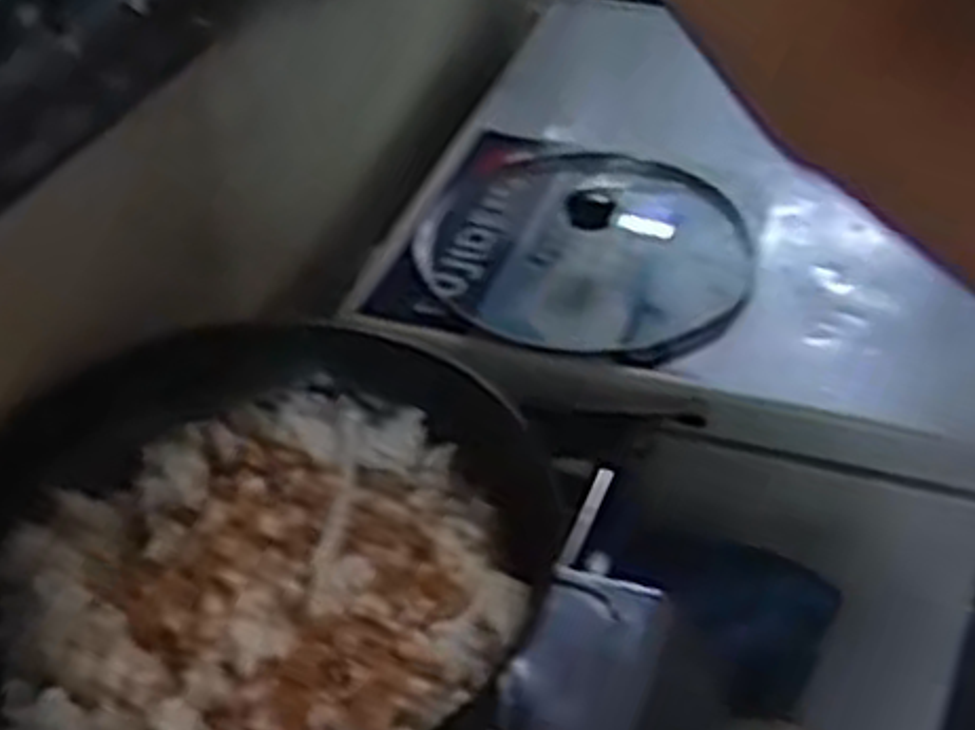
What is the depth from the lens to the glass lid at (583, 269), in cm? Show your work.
Edge pixels: (413, 235), (755, 278)
True span across the line of sight ≈ 29.1 cm
Apparent span = √((755 − 413)² + (278 − 235)²) = 345 px
Focal length ≈ 1410 px
Distance from the camera = focal length × true span / apparent span = 1410 × 29.1 / 345 = 118.9 cm
